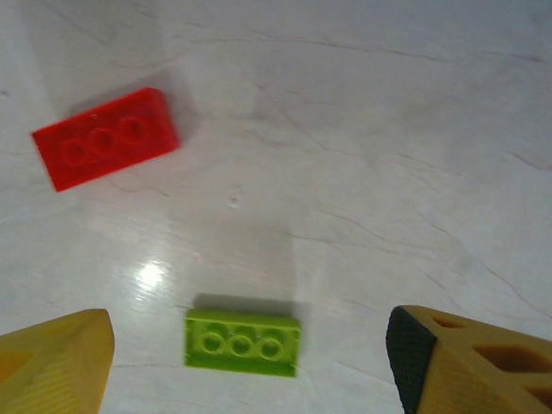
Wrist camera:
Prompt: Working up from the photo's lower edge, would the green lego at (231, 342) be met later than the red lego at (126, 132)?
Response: no

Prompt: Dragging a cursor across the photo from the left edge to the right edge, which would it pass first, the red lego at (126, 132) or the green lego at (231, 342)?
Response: the red lego

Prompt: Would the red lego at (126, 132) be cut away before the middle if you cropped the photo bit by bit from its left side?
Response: yes

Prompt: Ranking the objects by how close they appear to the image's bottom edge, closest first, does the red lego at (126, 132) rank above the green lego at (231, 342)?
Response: no

